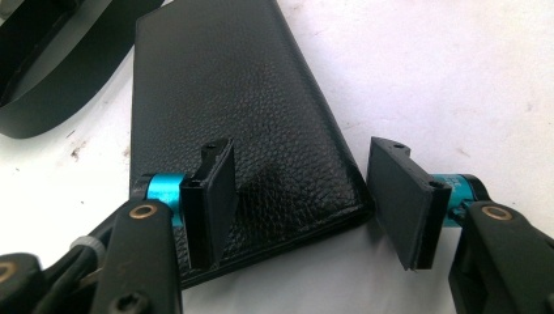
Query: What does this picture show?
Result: It shows a robot gripper's open black fingers at the near end of a flat, black, leather-look item on a white surface.
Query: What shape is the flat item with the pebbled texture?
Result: It is rectangular.
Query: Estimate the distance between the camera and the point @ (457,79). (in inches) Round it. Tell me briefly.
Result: 5 inches.
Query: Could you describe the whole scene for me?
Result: A flat black item with a pebbled, leathery texture lies on a white surface, with two black gripper fingers in front of it. The gripper has shiny blue parts and copper-coloured fasteners. Part of a curved black object shows in the upper left corner.
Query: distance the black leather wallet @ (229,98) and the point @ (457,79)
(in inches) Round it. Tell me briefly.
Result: I get 4 inches.
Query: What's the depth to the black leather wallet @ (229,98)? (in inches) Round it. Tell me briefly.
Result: Approximately 5 inches.
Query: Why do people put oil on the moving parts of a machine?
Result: Oil reduces friction and wear between the parts.
